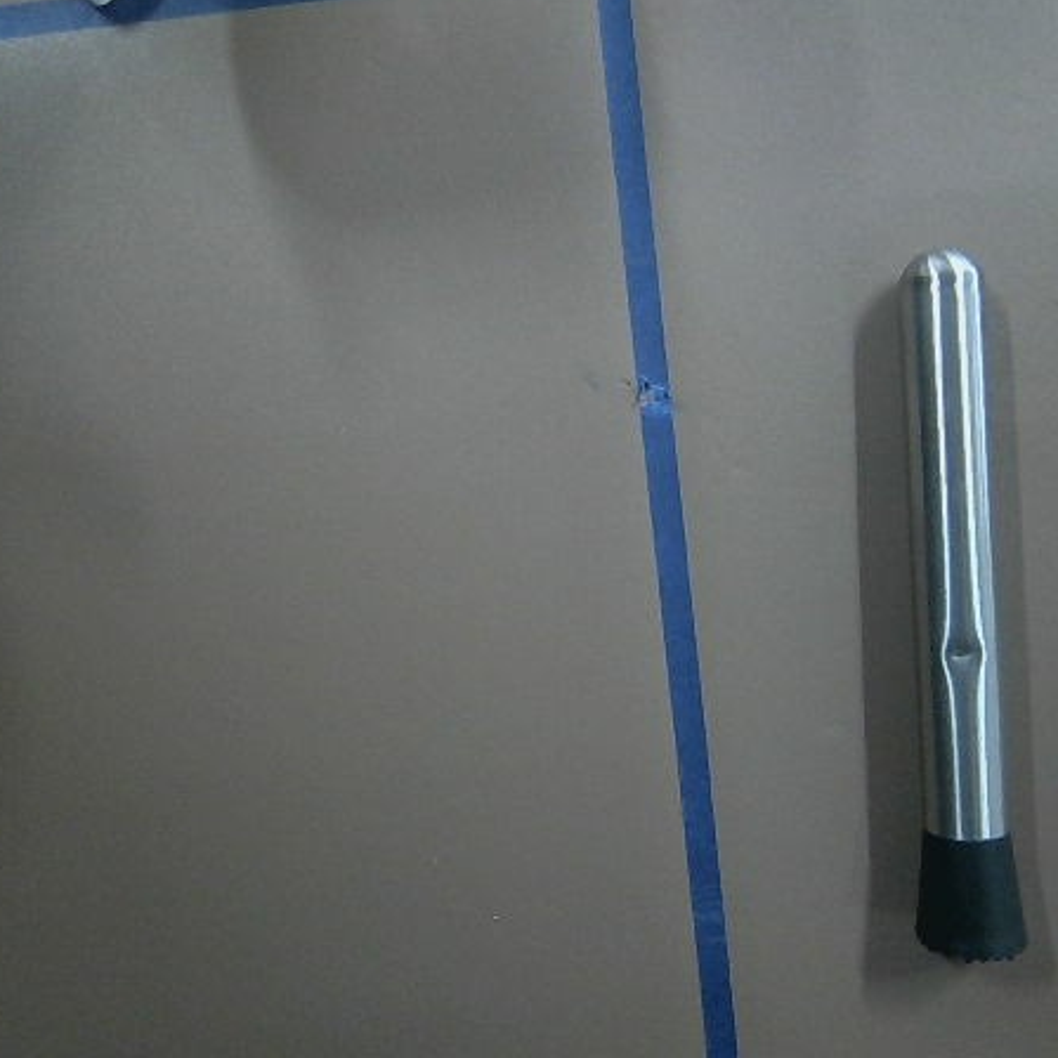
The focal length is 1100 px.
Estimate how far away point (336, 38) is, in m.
0.331
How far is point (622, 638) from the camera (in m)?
0.342
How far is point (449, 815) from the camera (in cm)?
34.6
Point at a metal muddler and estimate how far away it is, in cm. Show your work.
Position in the image: (971, 917)
Edges: (926, 257), (973, 959)
Size in pixels = √((973 - 926)² + (959 - 257)²) = 704 px
Real size ≈ 20.6 cm
Depth = focal length · real size / size in pixels = 1100 · 20.6 / 704 = 32.2 cm
